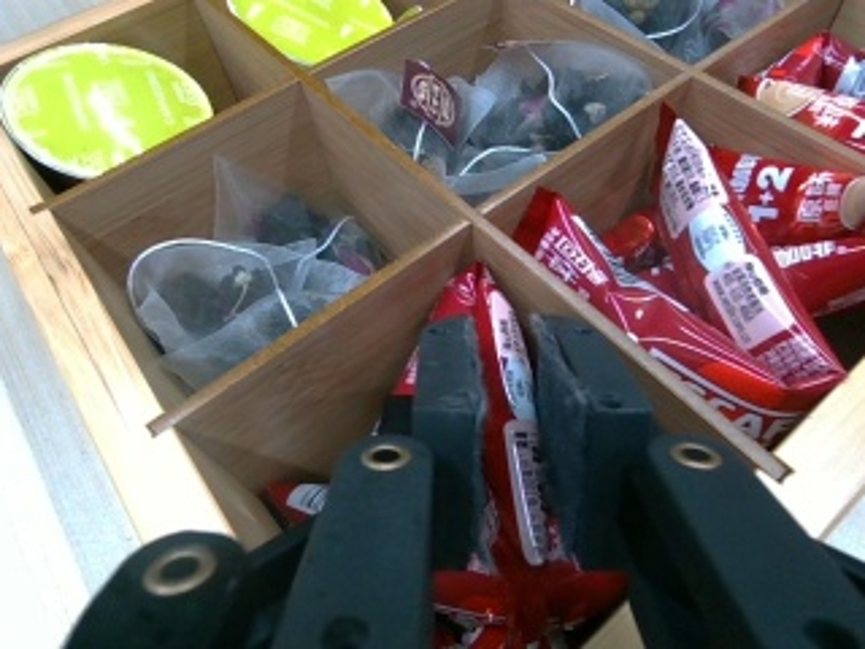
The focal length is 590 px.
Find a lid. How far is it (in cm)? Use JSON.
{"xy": [98, 101], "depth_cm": 16.5}
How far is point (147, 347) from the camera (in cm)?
12.3
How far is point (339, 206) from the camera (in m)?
0.17
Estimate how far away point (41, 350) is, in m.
0.20
